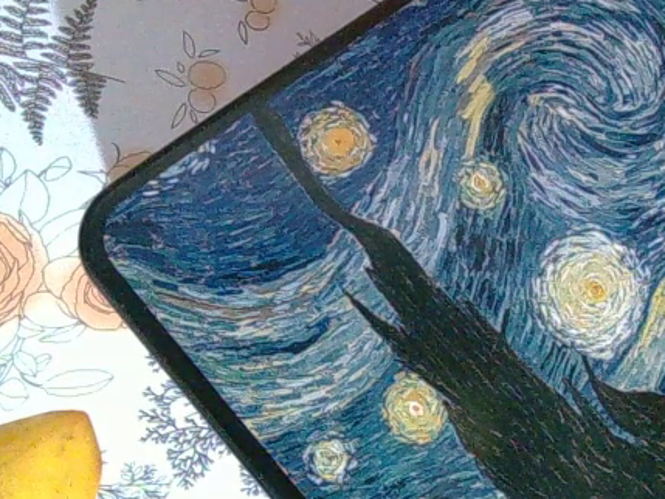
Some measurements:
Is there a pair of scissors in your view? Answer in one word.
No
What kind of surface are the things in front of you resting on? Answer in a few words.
A white surface with a floral and leaf print
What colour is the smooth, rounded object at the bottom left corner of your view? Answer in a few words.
Yellow
How far is the painted box near (x=537, y=230) from me, looking through this camera (centimeters)?
14.5
